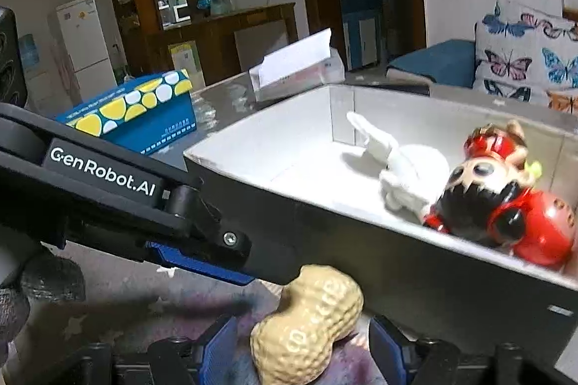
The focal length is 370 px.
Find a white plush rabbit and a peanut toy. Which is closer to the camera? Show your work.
White plush rabbit: at (416, 171), depth: about 25.4 cm
Peanut toy: at (320, 307), depth: about 17.8 cm
Compare the depths: 17.8 < 25.4
Closer: peanut toy
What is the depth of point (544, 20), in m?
1.159
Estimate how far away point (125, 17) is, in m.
3.563
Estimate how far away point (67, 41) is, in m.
3.009
